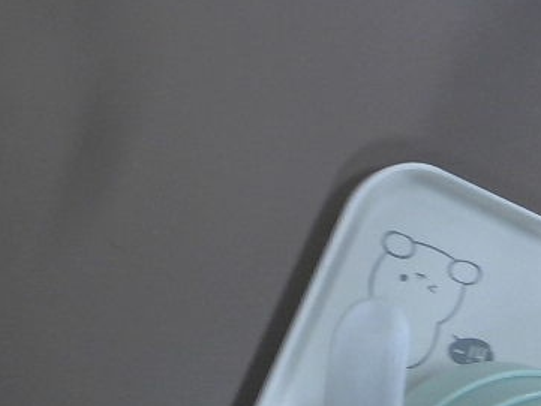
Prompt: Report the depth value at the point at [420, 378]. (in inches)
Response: Its depth is about 14.0 in.

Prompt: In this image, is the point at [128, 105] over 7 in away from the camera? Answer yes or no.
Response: yes

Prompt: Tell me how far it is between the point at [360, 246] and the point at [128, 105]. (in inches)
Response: Approximately 5.0 in.

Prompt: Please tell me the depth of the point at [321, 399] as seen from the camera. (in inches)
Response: Looks like 13.5 in.

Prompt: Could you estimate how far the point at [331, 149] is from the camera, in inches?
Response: Somewhere near 12.8 in.

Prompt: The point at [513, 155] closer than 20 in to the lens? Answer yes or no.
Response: yes

